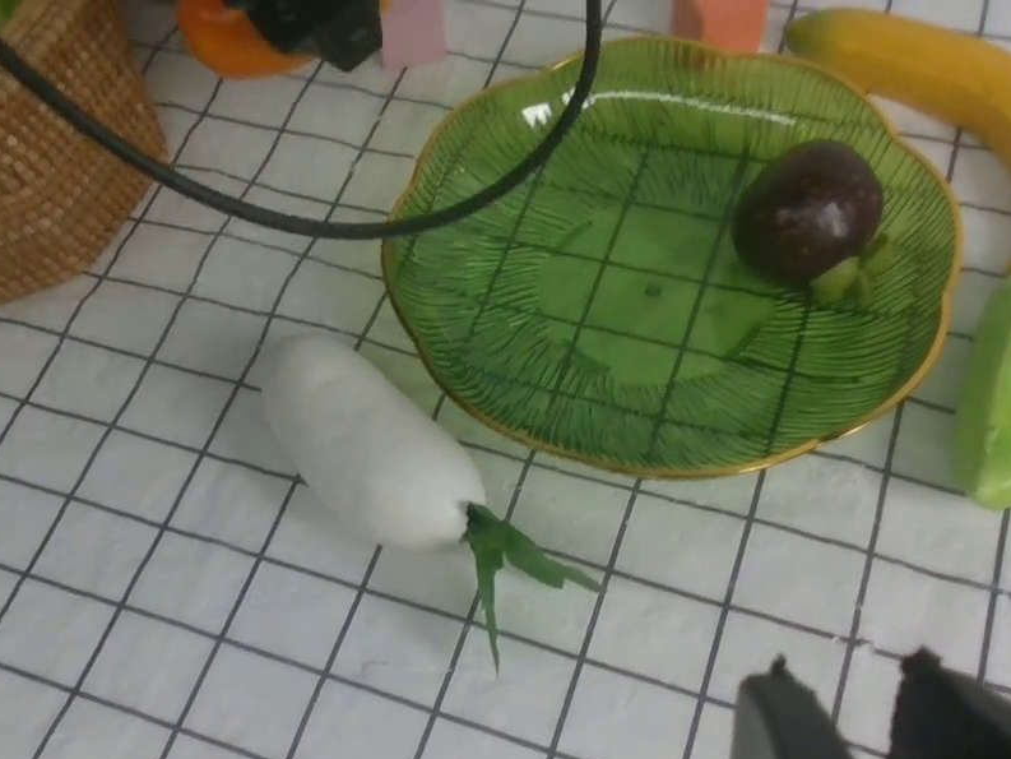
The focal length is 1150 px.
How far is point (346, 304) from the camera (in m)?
0.559
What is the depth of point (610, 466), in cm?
46.9
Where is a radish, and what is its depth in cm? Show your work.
Location: (374, 442)
Opposite edges: (368, 537), (458, 441)
Apparent size = √((458 - 368)² + (537 - 441)²) = 132 px
Real size ≈ 5.3 cm
Distance from the camera = focal length × real size / apparent size = 1150 × 5.3 / 132 = 46.2 cm
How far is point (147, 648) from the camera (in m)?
0.480
